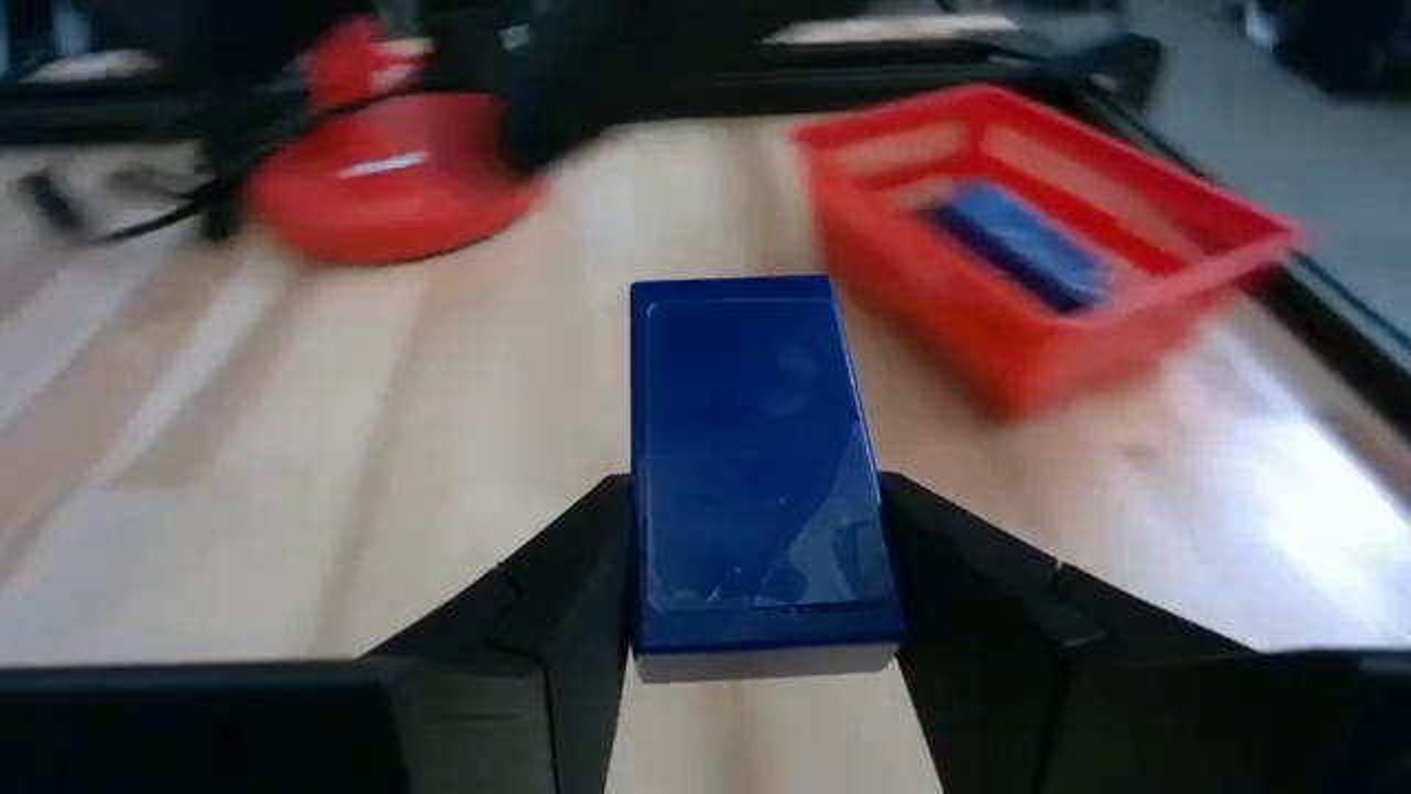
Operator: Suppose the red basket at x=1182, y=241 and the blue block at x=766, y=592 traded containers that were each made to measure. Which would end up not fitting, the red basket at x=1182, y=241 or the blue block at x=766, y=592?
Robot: the red basket
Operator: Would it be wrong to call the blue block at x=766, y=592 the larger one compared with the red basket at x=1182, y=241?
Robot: yes
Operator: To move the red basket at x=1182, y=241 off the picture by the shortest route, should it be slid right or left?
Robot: right
